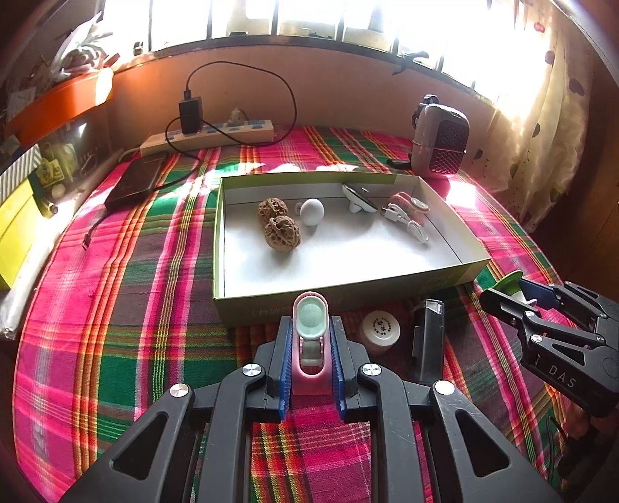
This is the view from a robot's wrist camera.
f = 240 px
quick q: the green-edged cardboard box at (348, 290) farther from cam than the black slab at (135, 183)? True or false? false
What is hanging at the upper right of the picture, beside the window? It is a pale curtain with dark spots.
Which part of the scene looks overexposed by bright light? The window area at the top is overexposed by bright daylight.
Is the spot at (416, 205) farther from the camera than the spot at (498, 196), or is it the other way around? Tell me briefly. The more distant is the spot at (498, 196).
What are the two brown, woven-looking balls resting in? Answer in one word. Box
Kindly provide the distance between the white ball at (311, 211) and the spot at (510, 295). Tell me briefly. I'd say 190 millimeters.
